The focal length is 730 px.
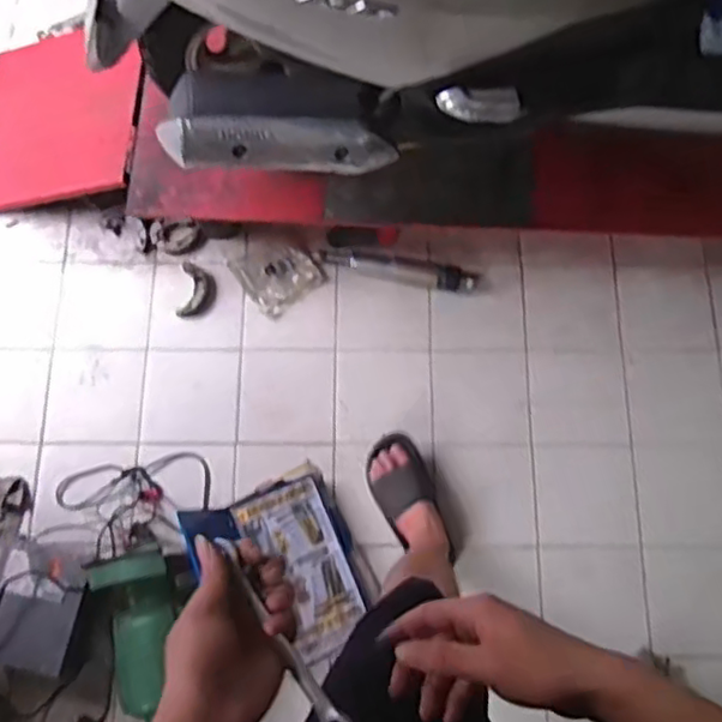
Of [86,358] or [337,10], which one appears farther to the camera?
[86,358]

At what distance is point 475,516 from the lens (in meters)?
1.50

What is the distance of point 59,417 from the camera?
1.56 meters

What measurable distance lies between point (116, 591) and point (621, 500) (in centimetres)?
101.9

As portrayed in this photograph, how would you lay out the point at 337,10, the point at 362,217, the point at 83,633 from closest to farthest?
1. the point at 337,10
2. the point at 83,633
3. the point at 362,217

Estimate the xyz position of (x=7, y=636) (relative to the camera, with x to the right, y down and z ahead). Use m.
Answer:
(-0.643, 0.501, 1.326)

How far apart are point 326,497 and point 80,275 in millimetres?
744

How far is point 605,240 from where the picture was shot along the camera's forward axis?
1.65 metres

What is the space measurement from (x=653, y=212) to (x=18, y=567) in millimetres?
1452

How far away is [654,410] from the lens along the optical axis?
1.55m

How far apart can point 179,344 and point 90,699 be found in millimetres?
721

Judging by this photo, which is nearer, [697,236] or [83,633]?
[83,633]

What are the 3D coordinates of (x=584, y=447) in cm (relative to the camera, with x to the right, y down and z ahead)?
(47.0, 18.3, 152.9)

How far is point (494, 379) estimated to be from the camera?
1564mm

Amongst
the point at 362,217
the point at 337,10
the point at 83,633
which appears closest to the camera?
the point at 337,10

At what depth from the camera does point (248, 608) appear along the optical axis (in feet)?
1.71

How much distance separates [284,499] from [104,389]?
18.82 inches

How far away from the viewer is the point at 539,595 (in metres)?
1.43

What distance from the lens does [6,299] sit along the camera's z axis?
1.61 m

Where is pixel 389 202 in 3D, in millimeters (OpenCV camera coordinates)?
(60, -340, 1558)

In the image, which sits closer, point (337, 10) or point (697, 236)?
point (337, 10)

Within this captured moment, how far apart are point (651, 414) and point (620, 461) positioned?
12.5 centimetres

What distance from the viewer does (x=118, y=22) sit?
105.6 cm
